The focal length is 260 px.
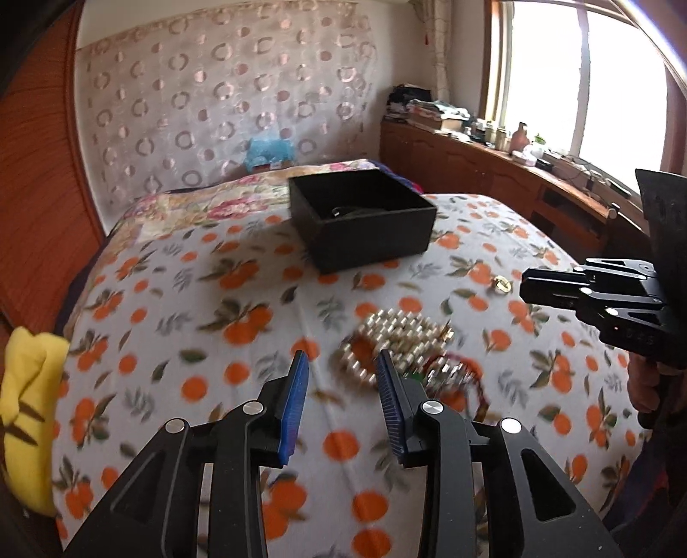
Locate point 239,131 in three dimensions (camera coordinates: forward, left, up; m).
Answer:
(1.608, 0.775, 1.206)

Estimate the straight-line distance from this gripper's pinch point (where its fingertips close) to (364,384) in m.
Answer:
0.049

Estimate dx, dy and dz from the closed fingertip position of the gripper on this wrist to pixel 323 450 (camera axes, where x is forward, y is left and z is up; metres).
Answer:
(0.005, 0.011, -0.059)

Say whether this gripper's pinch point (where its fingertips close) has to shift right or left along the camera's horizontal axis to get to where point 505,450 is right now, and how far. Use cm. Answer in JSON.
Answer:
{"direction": "right", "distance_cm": 4.7}

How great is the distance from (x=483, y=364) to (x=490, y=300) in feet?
0.263

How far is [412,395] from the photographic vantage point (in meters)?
0.087

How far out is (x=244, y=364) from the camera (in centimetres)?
17.6

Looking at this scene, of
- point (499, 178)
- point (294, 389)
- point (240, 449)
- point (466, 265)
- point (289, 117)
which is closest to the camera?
point (240, 449)

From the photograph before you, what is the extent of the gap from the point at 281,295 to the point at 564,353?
27.8 cm

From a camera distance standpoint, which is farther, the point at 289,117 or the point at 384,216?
the point at 289,117

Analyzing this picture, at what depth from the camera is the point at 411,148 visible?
1.765 meters

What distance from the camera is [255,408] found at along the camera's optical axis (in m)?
0.079

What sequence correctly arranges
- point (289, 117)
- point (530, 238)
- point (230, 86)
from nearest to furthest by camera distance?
point (530, 238), point (230, 86), point (289, 117)

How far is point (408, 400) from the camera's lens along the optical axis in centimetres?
8.5

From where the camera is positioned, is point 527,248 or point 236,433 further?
point 527,248

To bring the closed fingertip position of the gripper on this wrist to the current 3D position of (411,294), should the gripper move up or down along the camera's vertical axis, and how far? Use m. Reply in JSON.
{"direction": "up", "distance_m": 0.032}

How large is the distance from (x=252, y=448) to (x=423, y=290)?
8.17 inches

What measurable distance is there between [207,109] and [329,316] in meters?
2.007

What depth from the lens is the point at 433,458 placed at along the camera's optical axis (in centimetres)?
6.2

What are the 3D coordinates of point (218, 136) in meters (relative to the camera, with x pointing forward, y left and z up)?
(1.552, 0.921, 1.152)

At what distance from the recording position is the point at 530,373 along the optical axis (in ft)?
0.562

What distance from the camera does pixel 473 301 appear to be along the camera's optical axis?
0.232 m

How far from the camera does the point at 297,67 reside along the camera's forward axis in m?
1.411

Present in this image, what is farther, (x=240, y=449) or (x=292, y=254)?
(x=292, y=254)

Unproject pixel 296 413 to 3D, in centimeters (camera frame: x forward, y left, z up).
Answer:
(9.1, 1.7, -4.6)

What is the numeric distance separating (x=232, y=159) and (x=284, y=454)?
2.135 m

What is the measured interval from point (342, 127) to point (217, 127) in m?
0.998
